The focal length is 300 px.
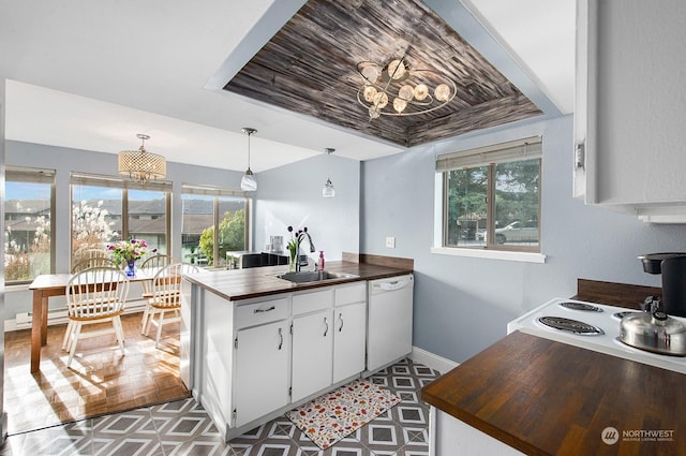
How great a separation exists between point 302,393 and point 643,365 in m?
1.88

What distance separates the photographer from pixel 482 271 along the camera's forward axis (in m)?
2.44

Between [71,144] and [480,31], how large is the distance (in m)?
4.82

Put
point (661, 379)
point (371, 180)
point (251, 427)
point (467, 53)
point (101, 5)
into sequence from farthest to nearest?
point (371, 180)
point (251, 427)
point (467, 53)
point (101, 5)
point (661, 379)

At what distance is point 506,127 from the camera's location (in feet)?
7.44

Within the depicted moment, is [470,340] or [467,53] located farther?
[470,340]

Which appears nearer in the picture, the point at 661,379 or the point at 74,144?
the point at 661,379

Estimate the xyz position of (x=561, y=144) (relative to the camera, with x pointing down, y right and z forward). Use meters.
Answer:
(-0.57, 1.49, 2.05)

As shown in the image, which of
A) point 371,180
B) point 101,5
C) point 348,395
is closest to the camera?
point 101,5

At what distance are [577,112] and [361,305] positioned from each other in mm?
2008

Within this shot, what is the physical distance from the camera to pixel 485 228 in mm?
2549

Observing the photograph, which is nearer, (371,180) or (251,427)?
(251,427)

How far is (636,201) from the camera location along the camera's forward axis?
58cm

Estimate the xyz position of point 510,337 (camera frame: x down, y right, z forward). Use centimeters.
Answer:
(45, 69, 123)

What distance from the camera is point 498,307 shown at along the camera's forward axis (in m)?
2.35

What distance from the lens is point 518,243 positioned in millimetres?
2375

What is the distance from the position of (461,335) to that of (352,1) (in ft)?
8.15

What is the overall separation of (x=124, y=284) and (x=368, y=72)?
320 centimetres

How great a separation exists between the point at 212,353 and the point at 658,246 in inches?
109

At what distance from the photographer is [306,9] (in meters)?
1.29

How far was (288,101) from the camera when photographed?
1.97 m

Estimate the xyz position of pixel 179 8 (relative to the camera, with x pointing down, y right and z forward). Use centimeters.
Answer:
(-80, -60, 109)

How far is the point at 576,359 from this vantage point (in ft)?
3.34
